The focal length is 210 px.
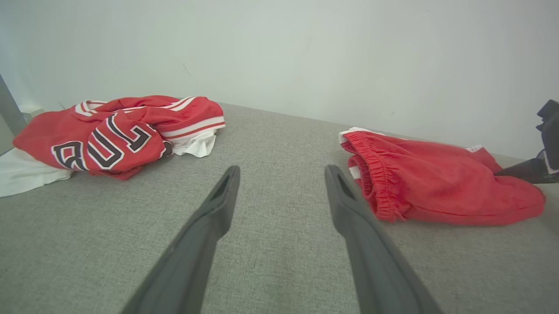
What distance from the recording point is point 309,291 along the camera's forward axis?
6.65 inches

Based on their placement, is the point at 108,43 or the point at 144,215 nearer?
the point at 144,215

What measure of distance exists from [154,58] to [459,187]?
0.727 m

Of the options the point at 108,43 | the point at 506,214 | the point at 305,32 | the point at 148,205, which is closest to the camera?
the point at 148,205

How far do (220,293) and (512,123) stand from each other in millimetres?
826

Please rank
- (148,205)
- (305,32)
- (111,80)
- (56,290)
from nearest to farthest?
(56,290) < (148,205) < (305,32) < (111,80)

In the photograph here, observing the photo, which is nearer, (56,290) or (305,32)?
(56,290)

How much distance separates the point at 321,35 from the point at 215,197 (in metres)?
0.552

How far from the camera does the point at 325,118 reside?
0.614 metres

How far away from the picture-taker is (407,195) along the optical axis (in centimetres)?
21.3

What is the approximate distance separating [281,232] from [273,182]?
0.067m

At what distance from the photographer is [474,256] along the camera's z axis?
0.207 meters

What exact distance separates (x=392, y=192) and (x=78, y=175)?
34.7 cm

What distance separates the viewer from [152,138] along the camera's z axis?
237mm

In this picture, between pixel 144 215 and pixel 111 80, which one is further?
pixel 111 80

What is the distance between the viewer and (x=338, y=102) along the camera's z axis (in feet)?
1.921

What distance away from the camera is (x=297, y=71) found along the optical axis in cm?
55.6

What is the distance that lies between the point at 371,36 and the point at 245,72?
0.326m

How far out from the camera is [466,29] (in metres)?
0.465

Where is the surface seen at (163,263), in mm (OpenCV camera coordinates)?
(-34, 28, 61)

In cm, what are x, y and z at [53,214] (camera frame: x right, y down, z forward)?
(-22.1, 4.7, 19.4)

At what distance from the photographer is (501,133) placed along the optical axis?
1.893ft

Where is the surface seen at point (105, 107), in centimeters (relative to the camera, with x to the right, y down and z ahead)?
(-24.5, -8.4, 28.8)
